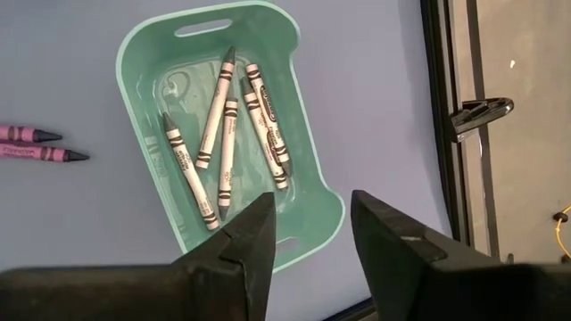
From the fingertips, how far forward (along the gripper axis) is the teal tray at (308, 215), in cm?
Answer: 9.6 centimeters
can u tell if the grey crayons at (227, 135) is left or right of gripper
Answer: left
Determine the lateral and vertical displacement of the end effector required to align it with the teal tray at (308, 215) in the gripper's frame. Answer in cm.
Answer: 0.7 centimeters right; 6.1 centimeters down
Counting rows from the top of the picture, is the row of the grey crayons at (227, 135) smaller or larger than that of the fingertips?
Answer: smaller
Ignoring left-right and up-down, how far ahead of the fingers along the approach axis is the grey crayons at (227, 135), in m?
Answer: 0.114 meters
